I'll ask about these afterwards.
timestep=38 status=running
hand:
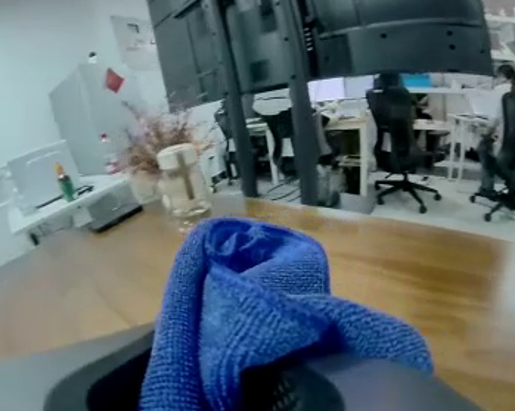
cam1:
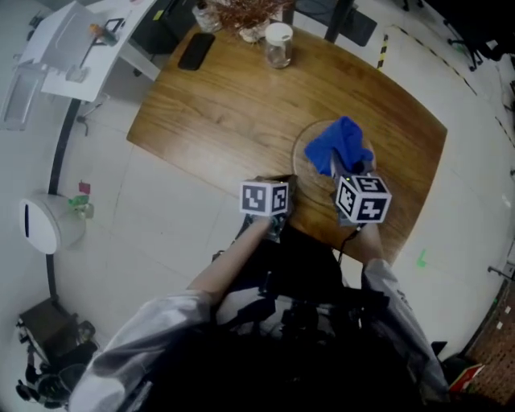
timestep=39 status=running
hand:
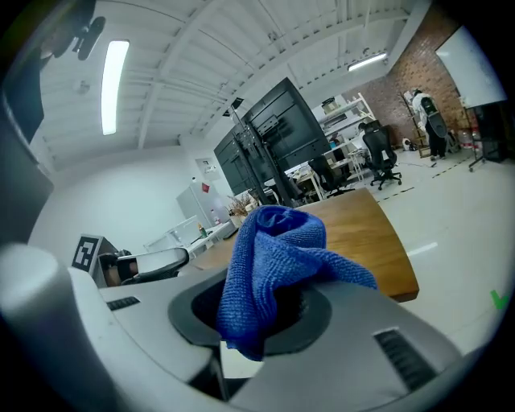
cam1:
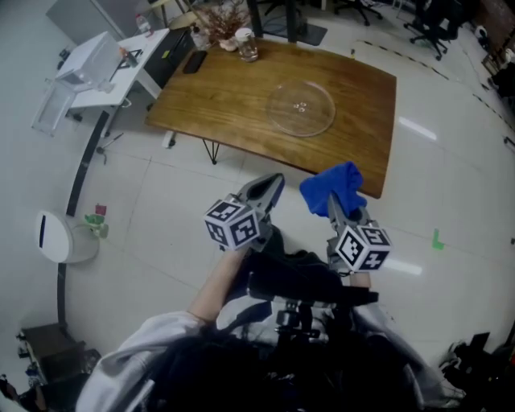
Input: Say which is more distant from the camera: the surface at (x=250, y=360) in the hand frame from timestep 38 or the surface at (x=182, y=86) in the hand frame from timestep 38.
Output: surface at (x=182, y=86) in the hand frame from timestep 38
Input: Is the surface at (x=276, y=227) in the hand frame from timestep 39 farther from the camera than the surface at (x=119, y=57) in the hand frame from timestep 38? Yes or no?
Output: no
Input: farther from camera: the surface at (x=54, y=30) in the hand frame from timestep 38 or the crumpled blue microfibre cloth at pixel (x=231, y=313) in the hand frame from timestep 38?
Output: surface at (x=54, y=30) in the hand frame from timestep 38
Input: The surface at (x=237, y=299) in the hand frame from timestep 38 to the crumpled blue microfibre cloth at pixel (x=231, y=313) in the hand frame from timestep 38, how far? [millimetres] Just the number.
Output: 6
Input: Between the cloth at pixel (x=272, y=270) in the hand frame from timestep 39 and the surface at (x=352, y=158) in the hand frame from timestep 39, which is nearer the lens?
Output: cloth at pixel (x=272, y=270) in the hand frame from timestep 39
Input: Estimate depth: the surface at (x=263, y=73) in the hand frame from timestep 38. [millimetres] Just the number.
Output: 627
